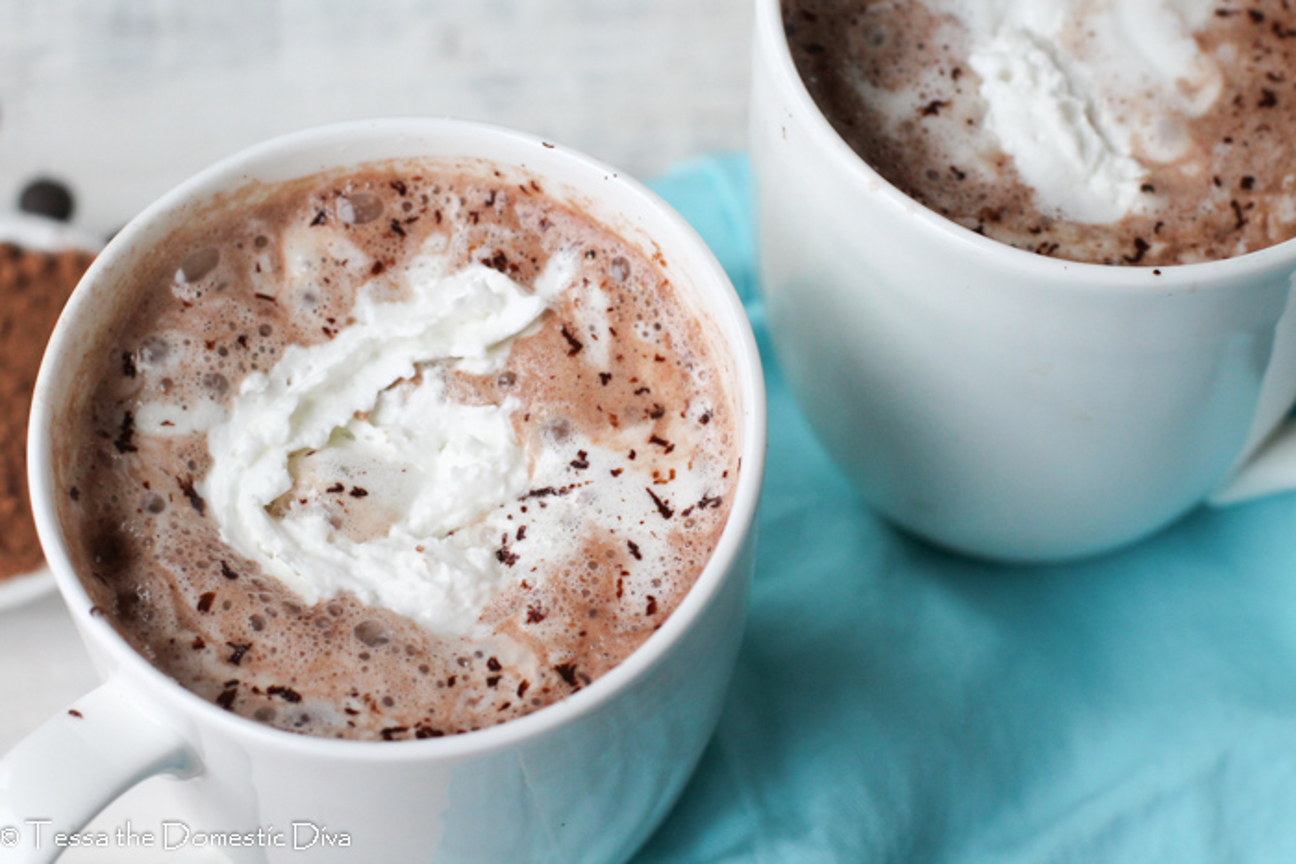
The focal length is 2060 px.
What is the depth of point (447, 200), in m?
0.269
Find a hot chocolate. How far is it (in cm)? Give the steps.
Pixel: (397, 450)
Edges: (63, 489), (730, 417)
Size in pixels = sqrt((730 - 63)^2 + (489 - 417)^2) = 671 px
Actual size: about 8.3 cm
Distance from the camera = focal length * actual size / size in pixels = 2060 * 8.3 / 671 = 25.5 cm
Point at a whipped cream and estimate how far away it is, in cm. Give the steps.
Pixel: (382, 444)
Edges: (304, 596), (474, 267)
Size in pixels = sqrt((474 - 304)^2 + (596 - 267)^2) = 370 px
Actual size: about 4.6 cm
Distance from the camera = focal length * actual size / size in pixels = 2060 * 4.6 / 370 = 25.6 cm
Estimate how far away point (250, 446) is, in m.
0.254
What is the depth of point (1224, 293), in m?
0.244
